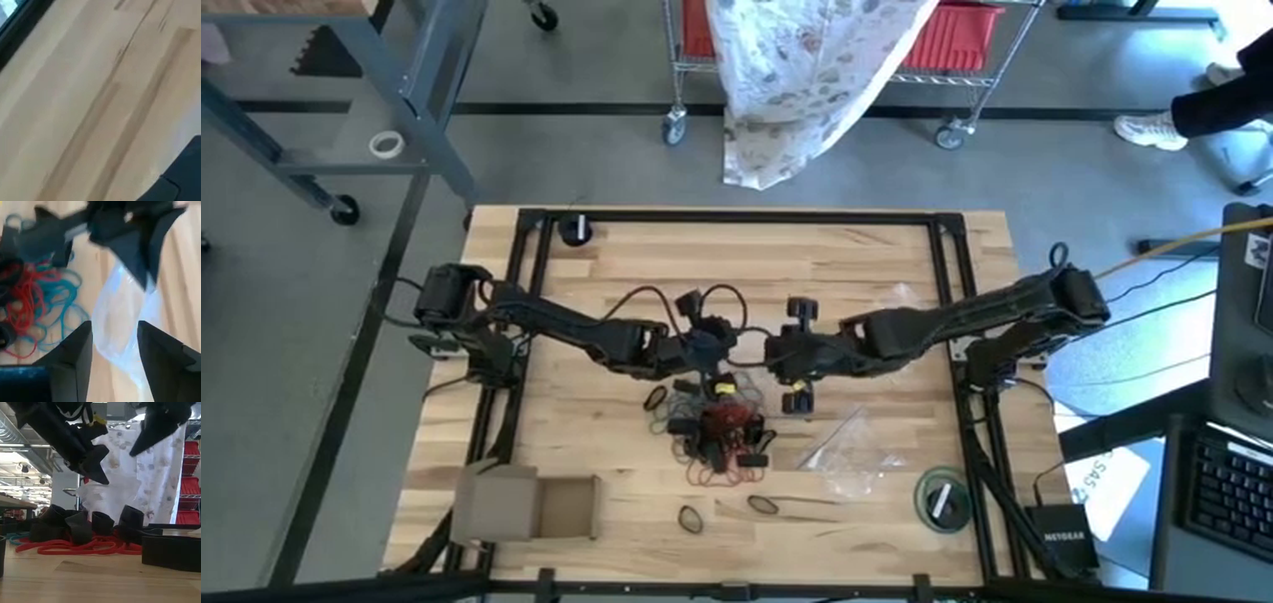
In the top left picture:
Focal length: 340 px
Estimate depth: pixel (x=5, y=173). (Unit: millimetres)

Roughly 310 millimetres from the viewpoint.

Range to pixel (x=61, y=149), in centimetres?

Estimated at 29.3 centimetres.

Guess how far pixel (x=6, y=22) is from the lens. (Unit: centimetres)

42.3 centimetres from the camera.

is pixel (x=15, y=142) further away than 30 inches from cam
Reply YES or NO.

NO

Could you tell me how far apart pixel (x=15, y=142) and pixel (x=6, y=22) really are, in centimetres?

Around 16.4 centimetres, point to point.

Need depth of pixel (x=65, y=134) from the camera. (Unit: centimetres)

The depth is 30.0 centimetres.

